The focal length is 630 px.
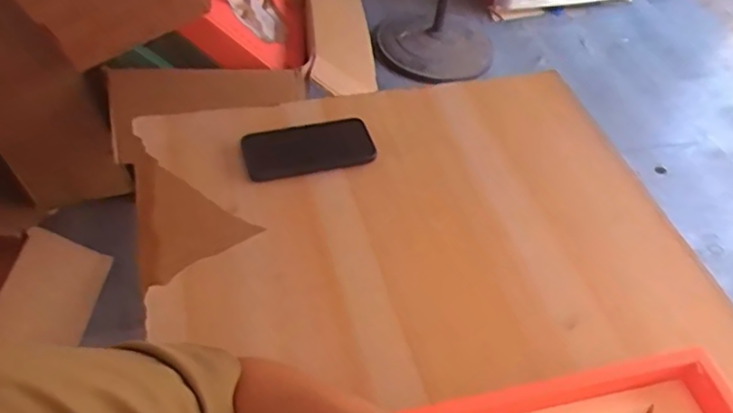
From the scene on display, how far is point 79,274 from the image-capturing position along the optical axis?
4.617 ft

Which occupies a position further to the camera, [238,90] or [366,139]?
[238,90]

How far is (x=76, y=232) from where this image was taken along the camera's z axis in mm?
1398

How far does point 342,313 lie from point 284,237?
10.6 cm

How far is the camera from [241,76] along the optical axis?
1.220m

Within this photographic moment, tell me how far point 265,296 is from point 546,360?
0.288 metres

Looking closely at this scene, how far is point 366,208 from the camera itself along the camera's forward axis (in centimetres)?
71.8

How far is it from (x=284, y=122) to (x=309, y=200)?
11.6 cm

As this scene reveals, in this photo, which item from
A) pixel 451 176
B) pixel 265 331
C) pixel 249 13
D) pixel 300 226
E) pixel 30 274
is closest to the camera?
pixel 265 331

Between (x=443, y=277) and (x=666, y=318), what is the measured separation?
229 millimetres

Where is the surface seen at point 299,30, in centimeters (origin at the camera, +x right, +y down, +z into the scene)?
(-14.4, -38.1, 136.1)

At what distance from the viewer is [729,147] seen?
184.0 centimetres

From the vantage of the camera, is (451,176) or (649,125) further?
(649,125)

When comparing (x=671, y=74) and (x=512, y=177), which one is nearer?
(x=512, y=177)

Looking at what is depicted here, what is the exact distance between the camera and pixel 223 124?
75.4cm

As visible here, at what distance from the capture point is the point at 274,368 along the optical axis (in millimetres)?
451

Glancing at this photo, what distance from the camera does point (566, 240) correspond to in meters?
0.724

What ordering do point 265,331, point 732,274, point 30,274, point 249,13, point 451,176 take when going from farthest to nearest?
point 732,274
point 30,274
point 249,13
point 451,176
point 265,331

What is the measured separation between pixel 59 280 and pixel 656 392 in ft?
4.105

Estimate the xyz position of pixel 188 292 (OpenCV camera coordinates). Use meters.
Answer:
(-0.177, 0.086, 0.624)

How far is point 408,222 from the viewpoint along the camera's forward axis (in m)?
0.716

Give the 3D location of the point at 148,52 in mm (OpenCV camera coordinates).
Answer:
(-410, -291, 1183)

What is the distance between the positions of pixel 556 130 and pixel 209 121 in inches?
17.20
